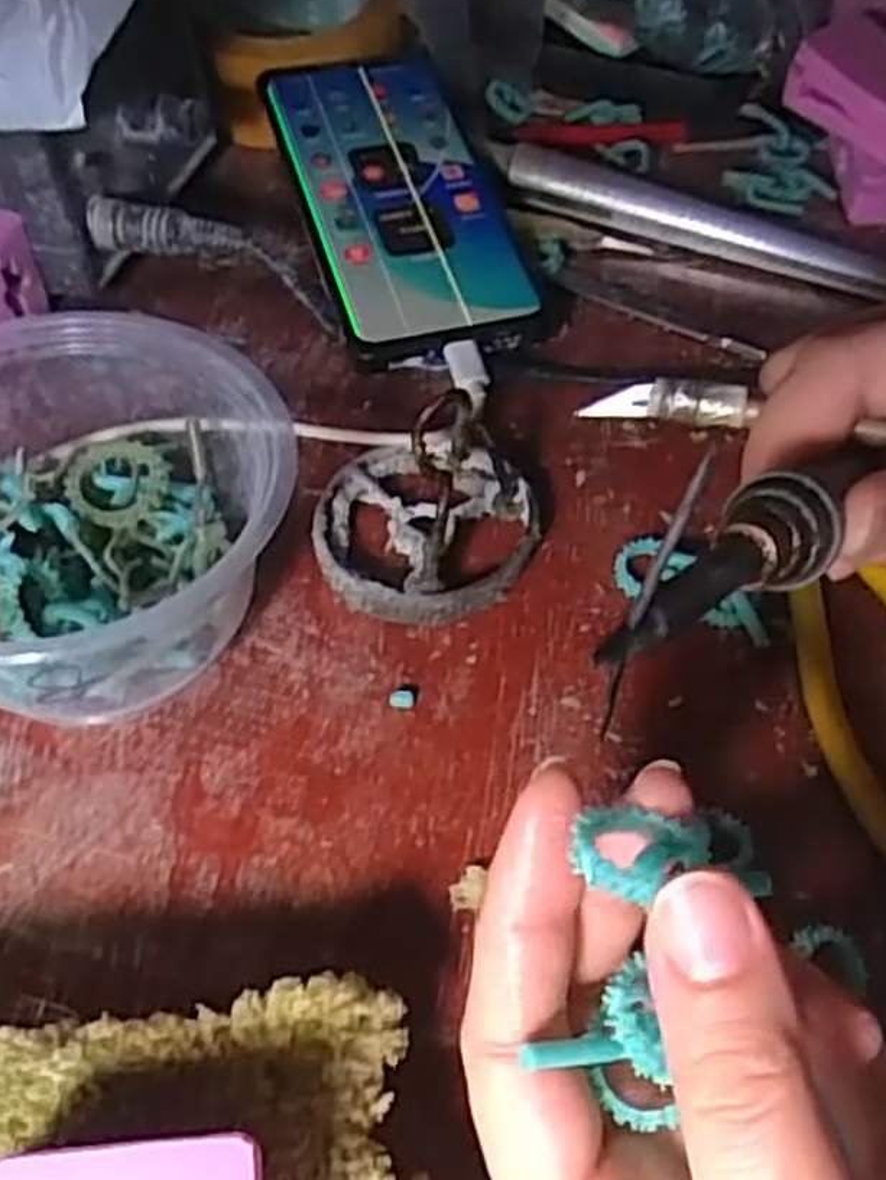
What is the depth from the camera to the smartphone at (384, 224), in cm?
39.8
